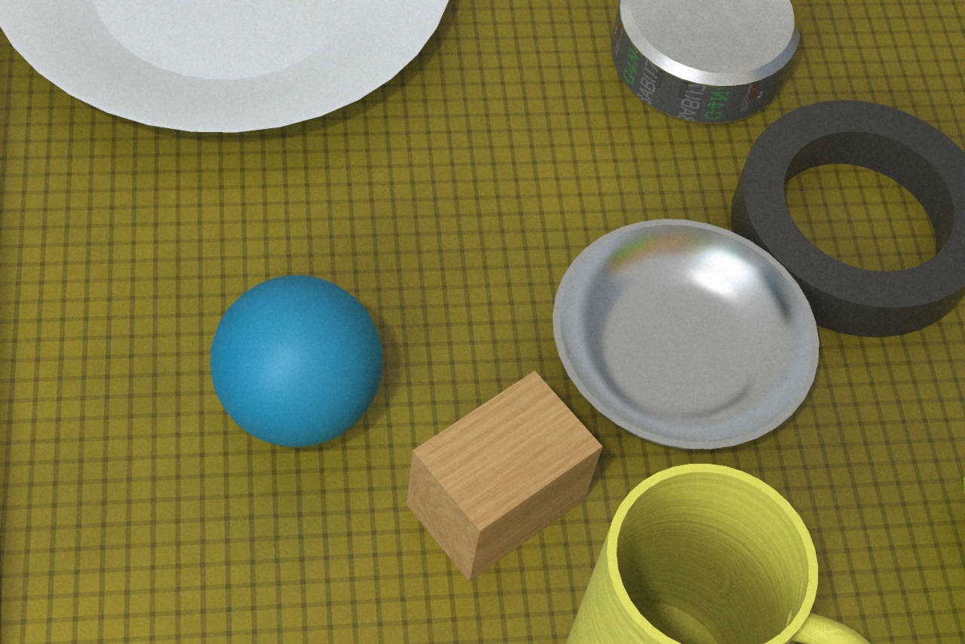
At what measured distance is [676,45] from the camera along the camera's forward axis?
2.362 ft

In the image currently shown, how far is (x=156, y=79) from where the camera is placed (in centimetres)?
71.8

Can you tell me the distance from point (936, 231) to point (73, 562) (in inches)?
15.79

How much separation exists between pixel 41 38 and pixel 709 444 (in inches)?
13.66

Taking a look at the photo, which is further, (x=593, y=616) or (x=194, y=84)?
(x=194, y=84)

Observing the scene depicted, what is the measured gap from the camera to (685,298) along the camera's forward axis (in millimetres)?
685

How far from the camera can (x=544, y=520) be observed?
2.026ft

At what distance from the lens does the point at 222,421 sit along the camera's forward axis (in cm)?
63.8

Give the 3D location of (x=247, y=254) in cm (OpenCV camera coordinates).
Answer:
(-10.1, -2.9, 68.1)

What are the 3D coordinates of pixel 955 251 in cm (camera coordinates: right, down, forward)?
(20.4, -3.0, 68.6)

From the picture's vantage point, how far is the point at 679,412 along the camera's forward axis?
65.5cm

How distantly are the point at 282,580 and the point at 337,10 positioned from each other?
11.32 inches

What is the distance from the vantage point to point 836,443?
65.8 centimetres

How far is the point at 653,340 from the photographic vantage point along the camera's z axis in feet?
2.205

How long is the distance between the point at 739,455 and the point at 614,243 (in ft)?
0.339

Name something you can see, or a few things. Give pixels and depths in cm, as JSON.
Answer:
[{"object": "block", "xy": [501, 474], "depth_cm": 58.5}, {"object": "bowl", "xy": [685, 334], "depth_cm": 67.5}]

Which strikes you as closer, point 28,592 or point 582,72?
point 28,592

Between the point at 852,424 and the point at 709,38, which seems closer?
the point at 852,424
